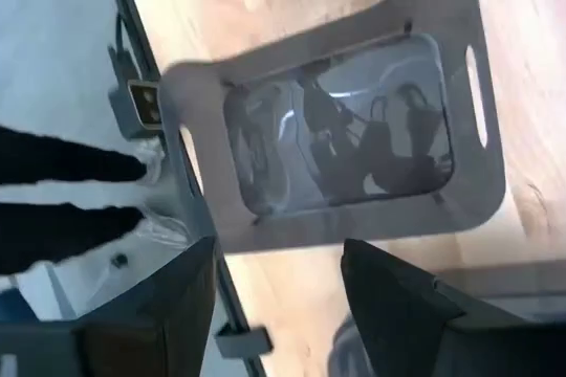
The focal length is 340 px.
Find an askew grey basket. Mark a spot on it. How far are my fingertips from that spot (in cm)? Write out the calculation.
Where the fingertips would meet: pixel (284, 248), depth ~ 10.9 cm
Askew grey basket: pixel (383, 171), depth ~ 27.4 cm
Forward = object depth - fingertip depth = 27.4 - 10.9 = 16.5 cm
Right of the fingertips ~ 9.6 cm
Down from the fingertips ~ -3.4 cm
Total distance = sqrt(forward**2 + right**2 + down**2) = sqrt(16.5**2 + 9.6**2 + (-3.4)**2) = 19.4 cm
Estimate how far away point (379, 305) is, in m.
0.08
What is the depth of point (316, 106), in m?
0.28
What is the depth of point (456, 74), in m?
0.24
